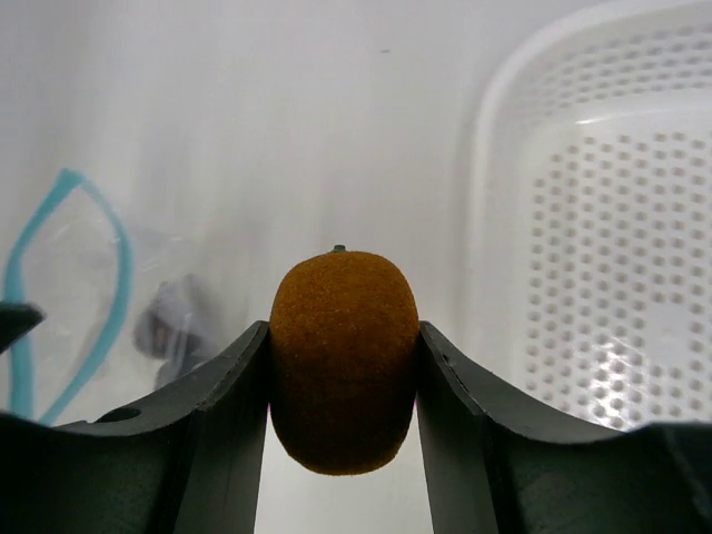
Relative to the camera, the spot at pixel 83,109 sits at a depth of 18.8 inches.
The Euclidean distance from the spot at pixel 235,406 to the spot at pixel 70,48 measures 22.9 inches.
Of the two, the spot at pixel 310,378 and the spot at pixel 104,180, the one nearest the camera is the spot at pixel 310,378.
